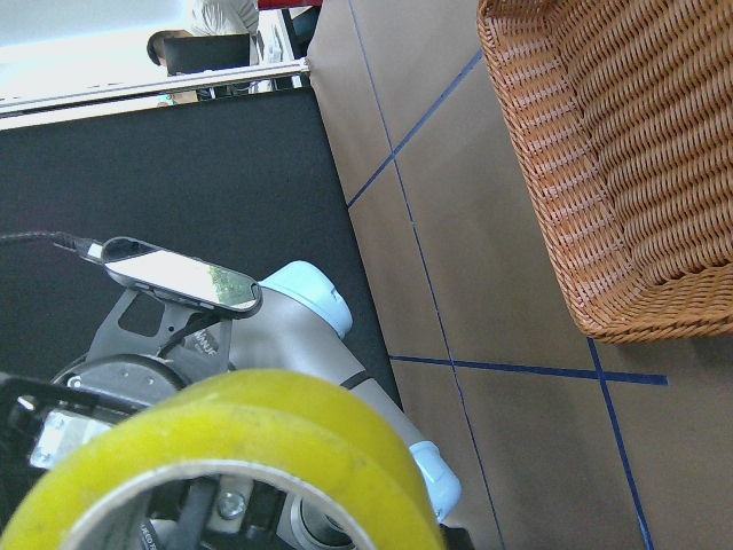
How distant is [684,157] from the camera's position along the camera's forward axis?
0.410 m

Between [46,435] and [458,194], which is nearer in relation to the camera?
[46,435]

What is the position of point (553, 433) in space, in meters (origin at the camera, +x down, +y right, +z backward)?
(0.210, 0.243, -0.693)

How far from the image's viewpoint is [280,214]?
4.351 feet

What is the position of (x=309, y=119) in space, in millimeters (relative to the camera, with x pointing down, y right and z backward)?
(-397, -150, -1371)

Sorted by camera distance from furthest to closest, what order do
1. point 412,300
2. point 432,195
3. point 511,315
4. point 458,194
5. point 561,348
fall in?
point 412,300
point 432,195
point 458,194
point 511,315
point 561,348

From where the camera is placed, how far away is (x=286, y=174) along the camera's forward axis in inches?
52.79

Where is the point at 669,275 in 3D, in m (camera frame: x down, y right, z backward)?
(0.002, 0.254, -0.446)

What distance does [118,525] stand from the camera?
11.0cm

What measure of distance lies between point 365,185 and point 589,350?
70.3cm

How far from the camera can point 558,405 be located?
669 mm

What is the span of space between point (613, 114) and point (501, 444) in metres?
0.564

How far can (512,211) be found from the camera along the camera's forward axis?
2.174ft

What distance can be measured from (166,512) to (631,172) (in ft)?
1.499

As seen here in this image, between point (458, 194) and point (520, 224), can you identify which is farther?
point (458, 194)

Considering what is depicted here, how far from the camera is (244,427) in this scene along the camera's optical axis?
10.2cm

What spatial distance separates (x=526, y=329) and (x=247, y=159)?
2.891ft

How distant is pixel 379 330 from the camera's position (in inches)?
53.17

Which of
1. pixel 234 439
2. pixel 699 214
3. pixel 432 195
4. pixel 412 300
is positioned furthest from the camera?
pixel 412 300

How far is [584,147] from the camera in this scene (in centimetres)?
49.8

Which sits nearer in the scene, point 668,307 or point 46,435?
point 46,435

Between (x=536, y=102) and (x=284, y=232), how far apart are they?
0.897 m

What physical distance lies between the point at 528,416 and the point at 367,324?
646 millimetres
